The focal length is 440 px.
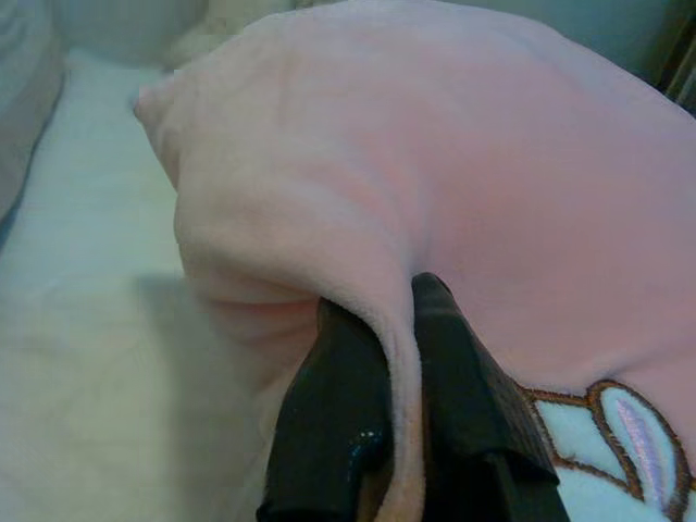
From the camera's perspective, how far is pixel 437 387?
6.0 cm

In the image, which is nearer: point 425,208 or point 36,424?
point 425,208

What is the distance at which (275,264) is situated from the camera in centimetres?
8.4

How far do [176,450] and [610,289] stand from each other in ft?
0.840

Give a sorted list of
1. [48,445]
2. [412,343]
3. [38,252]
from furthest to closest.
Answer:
[38,252] → [48,445] → [412,343]

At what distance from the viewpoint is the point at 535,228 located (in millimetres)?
121

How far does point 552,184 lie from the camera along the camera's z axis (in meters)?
0.127

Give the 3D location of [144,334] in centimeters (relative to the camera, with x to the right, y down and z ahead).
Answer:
(-16.0, 5.5, 33.5)

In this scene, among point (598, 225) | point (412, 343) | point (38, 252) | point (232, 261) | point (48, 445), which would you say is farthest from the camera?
point (38, 252)

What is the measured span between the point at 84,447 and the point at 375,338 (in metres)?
0.271

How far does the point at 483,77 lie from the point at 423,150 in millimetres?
46

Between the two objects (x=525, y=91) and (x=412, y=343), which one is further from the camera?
(x=525, y=91)

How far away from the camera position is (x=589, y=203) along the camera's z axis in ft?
0.422

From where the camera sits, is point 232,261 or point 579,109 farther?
point 579,109

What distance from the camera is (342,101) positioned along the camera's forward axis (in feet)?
0.422

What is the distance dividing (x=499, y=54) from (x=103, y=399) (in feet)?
0.984

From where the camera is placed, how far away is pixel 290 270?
3.14 inches

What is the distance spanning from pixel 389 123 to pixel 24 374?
304 millimetres

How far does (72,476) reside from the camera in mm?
245

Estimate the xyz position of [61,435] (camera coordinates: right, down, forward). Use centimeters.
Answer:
(-17.5, 10.4, 26.1)

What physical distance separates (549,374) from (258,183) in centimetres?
8.2

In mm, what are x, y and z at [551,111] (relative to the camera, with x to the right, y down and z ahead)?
(66, -50, 144)

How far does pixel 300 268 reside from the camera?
77mm
